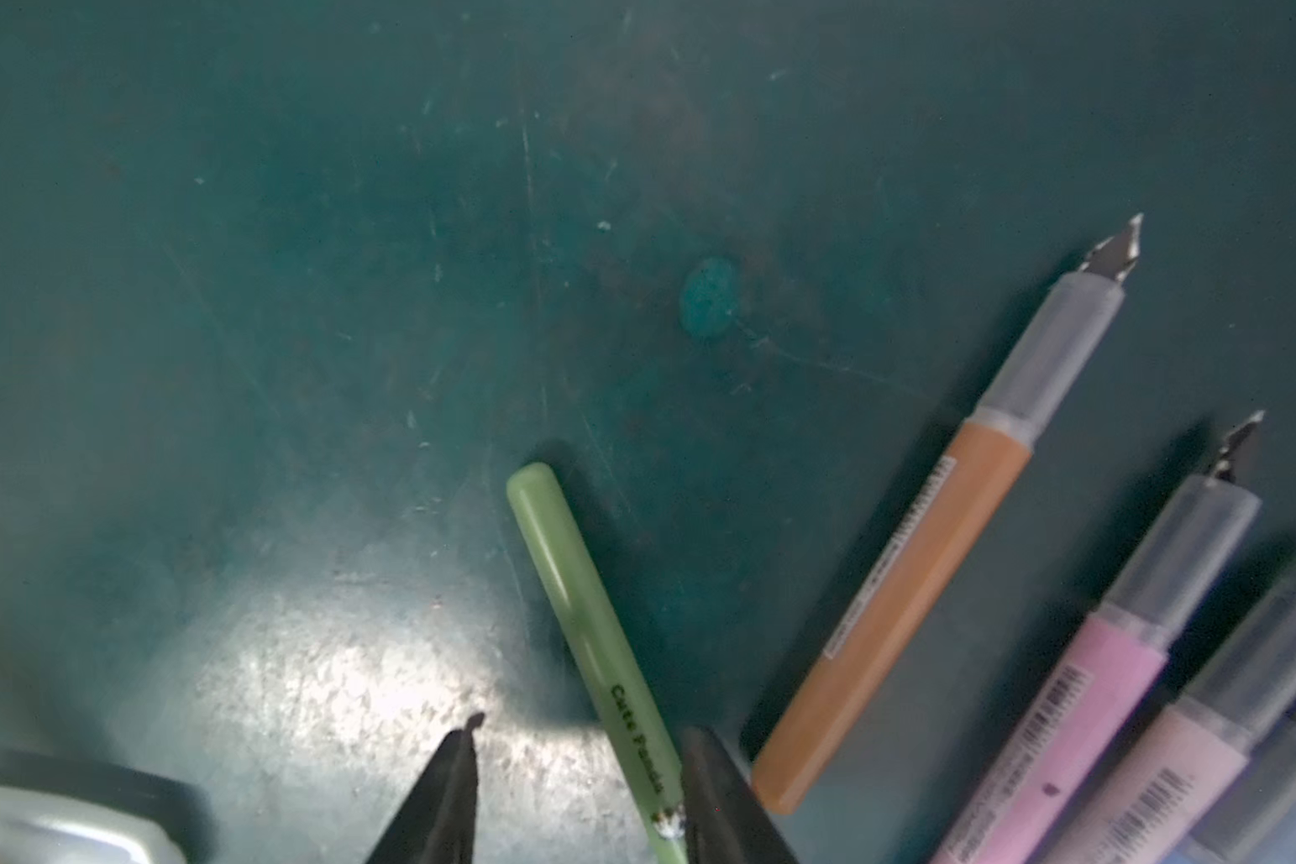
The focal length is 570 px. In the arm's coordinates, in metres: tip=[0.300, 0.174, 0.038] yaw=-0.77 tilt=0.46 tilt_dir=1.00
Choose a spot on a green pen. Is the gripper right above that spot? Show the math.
Green pen: at (648, 759)
Spot straight below the gripper: (581, 707)
Error right in the picture ≈ 0.013 m
Error up in the picture ≈ -0.007 m
Picture right, in the arm's axes = (cos(yaw), sin(yaw)) = (cos(-0.77), sin(-0.77)) = (0.718, -0.696)
Picture up, in the arm's axes = (-sin(yaw), cos(yaw)) = (0.696, 0.718)
Move = error right × picture right + error up × picture up = 0.013 × (0.718, -0.696) + (-0.007) × (0.696, 0.718) = (0.004, -0.014) m
Goal = tip + move = (0.300, 0.174) + (0.004, -0.014) = (0.304, 0.160) m
Length of the move = √(0.004² + (-0.014)²) = 0.015 m
Lined up (within 0.02 m)? 0.015 < 0.02, so yes
